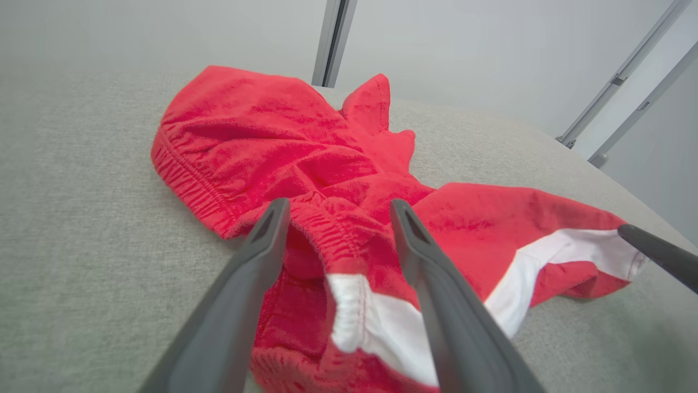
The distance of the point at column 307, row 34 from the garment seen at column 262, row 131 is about 0.537 meters.
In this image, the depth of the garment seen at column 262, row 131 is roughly 0.166 meters.
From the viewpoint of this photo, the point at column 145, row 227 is 0.150 meters away.
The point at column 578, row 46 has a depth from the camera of 0.806 meters.
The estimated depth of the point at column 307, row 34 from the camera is 0.598 meters.
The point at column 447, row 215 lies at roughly 0.165 meters from the camera.
